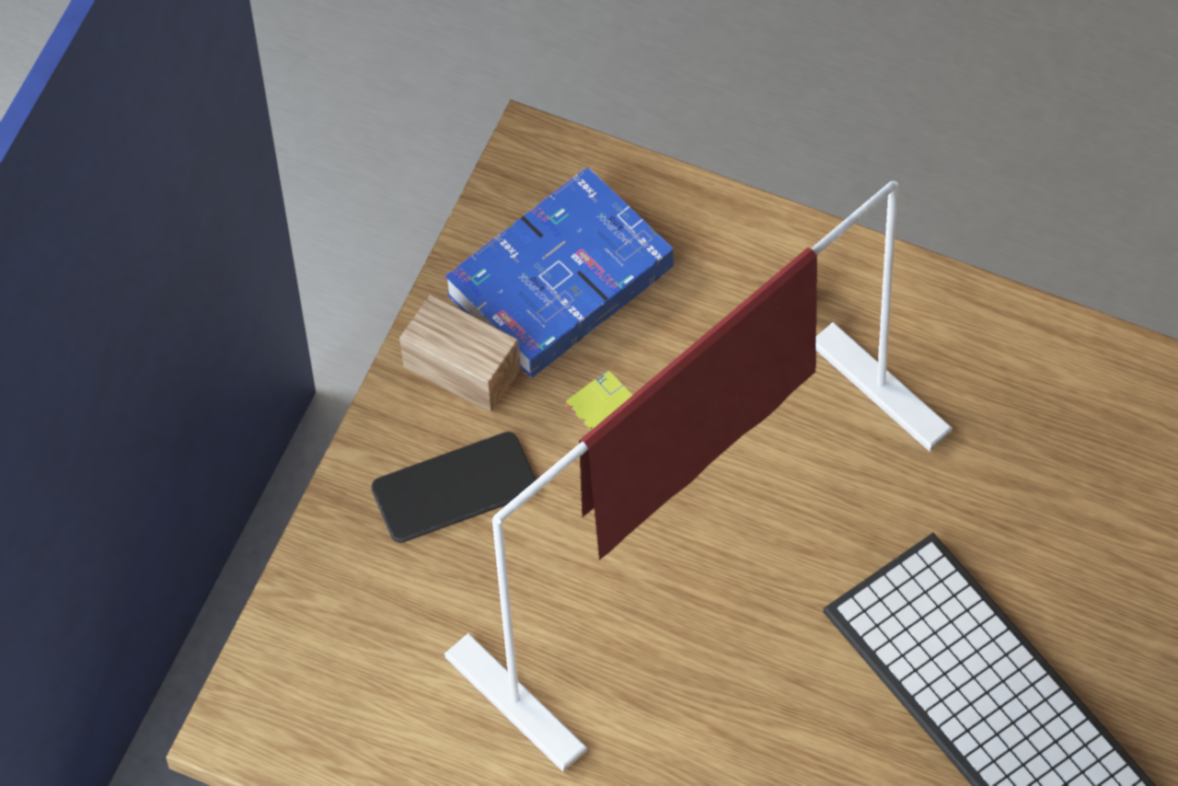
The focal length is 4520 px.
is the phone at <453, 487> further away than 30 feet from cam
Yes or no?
No
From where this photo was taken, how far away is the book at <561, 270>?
Looks like 14.3 feet.
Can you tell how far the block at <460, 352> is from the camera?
Its depth is about 14.0 feet.
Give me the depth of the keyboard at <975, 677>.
About 13.6 feet.
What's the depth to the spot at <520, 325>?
14.2 feet, roughly.
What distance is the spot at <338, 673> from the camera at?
Around 13.7 feet.
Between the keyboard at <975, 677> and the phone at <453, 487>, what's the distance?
Close to 1.7 feet.
